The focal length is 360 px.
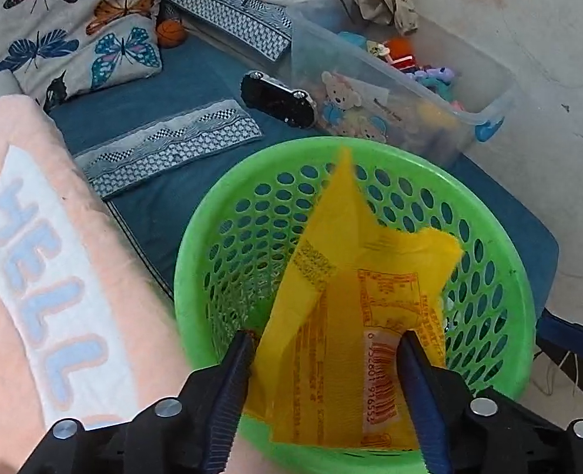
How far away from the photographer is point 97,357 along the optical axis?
0.193 meters

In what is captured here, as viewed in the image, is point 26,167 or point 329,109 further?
point 329,109

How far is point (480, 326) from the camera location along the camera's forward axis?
0.282 meters

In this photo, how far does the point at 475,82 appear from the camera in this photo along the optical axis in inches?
26.61

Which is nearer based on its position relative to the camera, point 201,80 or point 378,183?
point 378,183

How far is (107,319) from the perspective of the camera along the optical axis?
0.680ft

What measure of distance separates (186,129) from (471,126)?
1.837 feet

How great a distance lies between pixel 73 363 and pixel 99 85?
82.1cm

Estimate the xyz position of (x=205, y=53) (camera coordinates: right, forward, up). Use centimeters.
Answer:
(-25.3, 91.8, 51.9)

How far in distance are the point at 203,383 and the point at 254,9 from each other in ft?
2.986

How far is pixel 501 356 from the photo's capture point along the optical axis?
0.777 ft

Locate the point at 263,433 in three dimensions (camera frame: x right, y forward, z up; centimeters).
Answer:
(-1.7, 17.3, -10.4)

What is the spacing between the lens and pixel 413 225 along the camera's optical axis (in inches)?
13.52

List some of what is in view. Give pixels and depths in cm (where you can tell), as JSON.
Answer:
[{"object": "yellow snack wrapper", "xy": [354, 301]}, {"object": "green perforated basket", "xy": [501, 260], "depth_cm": 27.0}]

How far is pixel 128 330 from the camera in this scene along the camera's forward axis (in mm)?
206

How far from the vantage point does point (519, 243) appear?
675 mm

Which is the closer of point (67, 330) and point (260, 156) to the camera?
point (67, 330)

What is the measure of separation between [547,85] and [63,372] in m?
0.865
